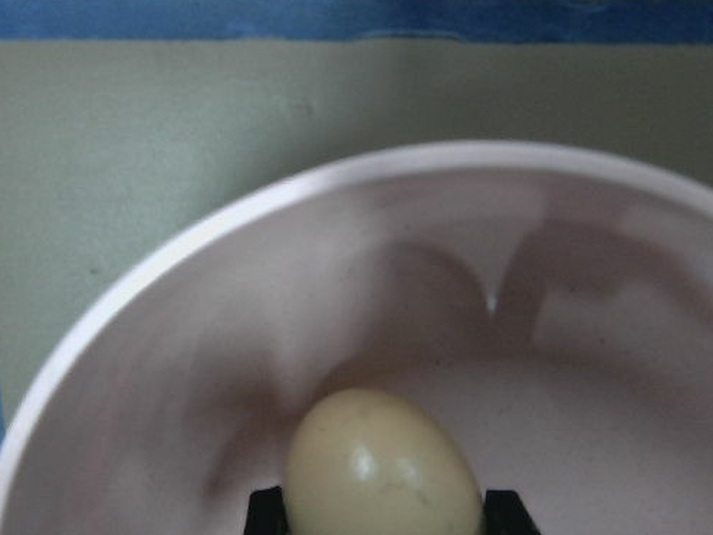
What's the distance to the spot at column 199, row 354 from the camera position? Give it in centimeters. 14.5 centimeters
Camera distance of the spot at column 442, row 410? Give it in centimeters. 16.5 centimeters
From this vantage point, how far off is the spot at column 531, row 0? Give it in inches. 6.0 inches
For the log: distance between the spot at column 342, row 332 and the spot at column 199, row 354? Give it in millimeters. 34 millimeters
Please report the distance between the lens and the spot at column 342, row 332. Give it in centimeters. 15.9 centimeters
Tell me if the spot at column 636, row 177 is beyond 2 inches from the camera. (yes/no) yes
